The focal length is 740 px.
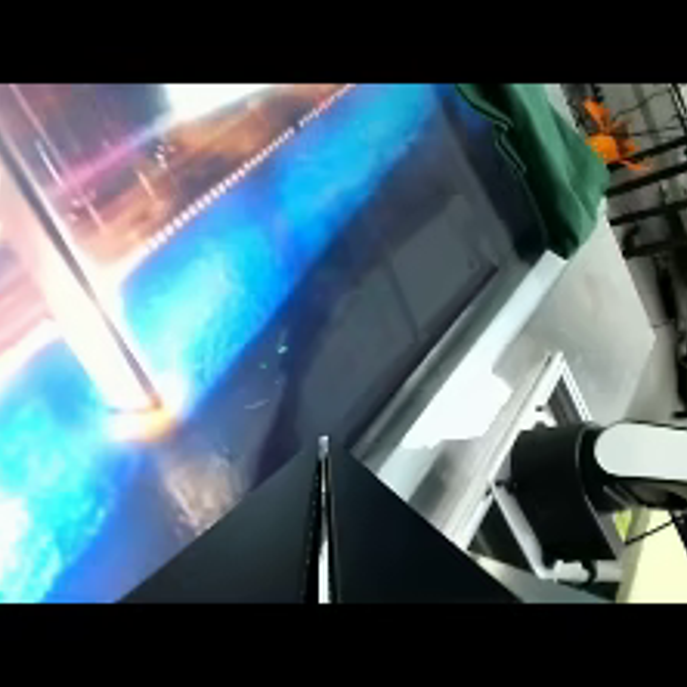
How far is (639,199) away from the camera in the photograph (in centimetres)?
338.4

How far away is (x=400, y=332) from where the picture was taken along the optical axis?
0.70 metres

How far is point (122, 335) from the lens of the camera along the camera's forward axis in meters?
0.48

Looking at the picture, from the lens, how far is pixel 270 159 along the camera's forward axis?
0.61m

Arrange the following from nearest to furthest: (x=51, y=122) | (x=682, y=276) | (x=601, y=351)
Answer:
(x=51, y=122), (x=601, y=351), (x=682, y=276)

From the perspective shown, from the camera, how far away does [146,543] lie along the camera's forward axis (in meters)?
0.46

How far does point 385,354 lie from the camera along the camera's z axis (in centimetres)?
68.0

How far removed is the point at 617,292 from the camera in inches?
43.54

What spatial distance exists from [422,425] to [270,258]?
0.703 feet

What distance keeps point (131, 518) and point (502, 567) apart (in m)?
0.30

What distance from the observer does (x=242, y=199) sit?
57.7 cm

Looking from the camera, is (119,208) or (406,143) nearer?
(119,208)

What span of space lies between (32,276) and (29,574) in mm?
171

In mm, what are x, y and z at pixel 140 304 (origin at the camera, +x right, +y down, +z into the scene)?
(-134, -26, 490)

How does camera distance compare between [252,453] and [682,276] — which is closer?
[252,453]

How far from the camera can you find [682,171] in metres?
2.38

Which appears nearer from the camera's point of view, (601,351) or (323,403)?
(323,403)

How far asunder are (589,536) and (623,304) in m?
0.50

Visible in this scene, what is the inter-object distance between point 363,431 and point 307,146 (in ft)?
0.82

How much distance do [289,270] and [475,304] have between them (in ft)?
0.92

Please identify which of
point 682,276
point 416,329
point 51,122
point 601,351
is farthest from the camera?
point 682,276

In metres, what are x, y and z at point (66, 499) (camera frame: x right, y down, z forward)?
(-0.162, 0.092, 0.429)

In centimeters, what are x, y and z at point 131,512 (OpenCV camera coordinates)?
(-13.2, 10.6, 45.9)
